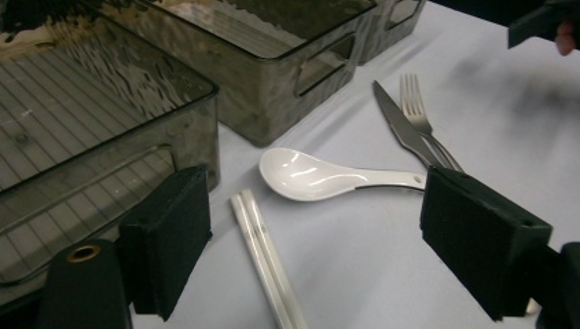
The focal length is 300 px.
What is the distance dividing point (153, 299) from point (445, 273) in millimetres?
178

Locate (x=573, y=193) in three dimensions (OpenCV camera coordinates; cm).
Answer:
(23.3, 2.4, 24.3)

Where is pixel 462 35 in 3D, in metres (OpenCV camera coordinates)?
(0.248, -0.186, 0.424)

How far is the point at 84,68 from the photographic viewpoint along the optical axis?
0.274 m

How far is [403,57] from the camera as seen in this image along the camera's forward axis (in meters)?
0.362

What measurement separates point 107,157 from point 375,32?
289 millimetres

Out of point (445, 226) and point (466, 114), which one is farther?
point (466, 114)

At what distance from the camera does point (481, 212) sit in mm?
73

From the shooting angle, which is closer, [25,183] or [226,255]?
[25,183]

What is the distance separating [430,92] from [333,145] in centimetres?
14.8

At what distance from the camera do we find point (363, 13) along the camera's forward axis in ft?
0.801

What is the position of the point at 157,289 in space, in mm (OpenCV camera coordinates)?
(-30, 29, 68)

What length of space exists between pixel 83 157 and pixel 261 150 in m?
0.133

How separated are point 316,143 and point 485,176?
142 mm

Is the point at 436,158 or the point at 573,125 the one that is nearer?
the point at 436,158

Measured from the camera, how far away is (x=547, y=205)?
0.760 ft

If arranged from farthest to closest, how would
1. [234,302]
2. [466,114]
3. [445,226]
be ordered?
[466,114] → [234,302] → [445,226]

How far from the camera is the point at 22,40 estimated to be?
0.279m

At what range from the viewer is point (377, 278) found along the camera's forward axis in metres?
0.178

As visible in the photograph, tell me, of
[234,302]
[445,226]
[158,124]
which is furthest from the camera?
[234,302]

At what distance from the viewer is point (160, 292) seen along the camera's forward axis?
68 millimetres

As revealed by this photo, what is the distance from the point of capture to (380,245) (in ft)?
0.633
